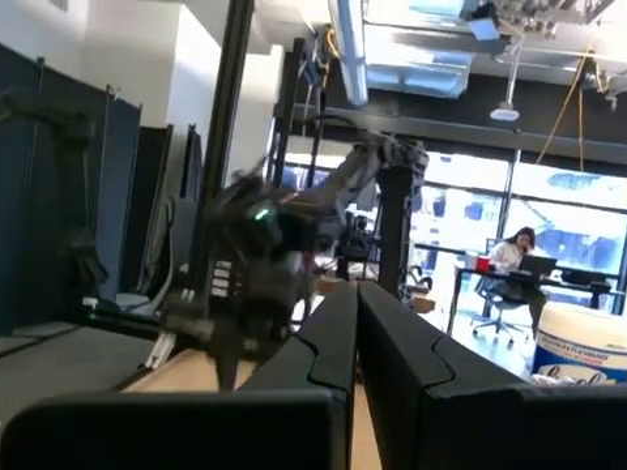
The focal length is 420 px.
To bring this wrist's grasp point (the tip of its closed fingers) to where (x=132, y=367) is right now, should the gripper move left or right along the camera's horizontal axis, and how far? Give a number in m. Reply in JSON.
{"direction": "left", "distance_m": 0.296}

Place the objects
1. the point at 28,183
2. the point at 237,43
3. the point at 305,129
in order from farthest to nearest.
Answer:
the point at 305,129 → the point at 28,183 → the point at 237,43

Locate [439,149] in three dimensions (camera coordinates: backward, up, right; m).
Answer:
(-4.358, 0.886, 1.305)

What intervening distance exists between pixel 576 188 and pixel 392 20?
2.446 metres

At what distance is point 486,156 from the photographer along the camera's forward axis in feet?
14.011

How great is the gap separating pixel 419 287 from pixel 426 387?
1.766 metres

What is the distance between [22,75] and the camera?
2609 mm

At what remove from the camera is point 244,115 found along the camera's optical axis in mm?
3834

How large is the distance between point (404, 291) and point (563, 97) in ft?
14.129

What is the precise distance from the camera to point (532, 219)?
421.1 centimetres

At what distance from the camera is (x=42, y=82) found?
8.998ft

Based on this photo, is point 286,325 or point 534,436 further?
point 286,325

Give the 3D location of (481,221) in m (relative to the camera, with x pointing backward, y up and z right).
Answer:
(-4.328, 0.143, 1.727)

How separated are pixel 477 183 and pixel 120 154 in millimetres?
3353

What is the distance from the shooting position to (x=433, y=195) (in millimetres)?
4402

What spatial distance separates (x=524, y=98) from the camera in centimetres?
413.4

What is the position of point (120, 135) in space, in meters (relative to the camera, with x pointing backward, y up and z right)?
(-3.442, 0.807, -1.552)

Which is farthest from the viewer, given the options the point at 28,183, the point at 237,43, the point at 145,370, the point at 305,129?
the point at 305,129

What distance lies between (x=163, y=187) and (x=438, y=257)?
2729mm

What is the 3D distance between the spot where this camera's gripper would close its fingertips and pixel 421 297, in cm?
159.6

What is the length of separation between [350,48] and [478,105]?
1.680m

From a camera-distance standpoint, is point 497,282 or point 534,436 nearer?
point 534,436

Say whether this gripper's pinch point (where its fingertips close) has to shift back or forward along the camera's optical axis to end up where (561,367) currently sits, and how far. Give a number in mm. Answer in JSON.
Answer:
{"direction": "forward", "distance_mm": 378}

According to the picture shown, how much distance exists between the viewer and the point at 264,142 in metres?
3.787

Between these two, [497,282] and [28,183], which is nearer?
[28,183]

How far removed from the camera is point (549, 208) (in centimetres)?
417.4

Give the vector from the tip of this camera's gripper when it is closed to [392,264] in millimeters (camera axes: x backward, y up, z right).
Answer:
(-576, -30, 115)
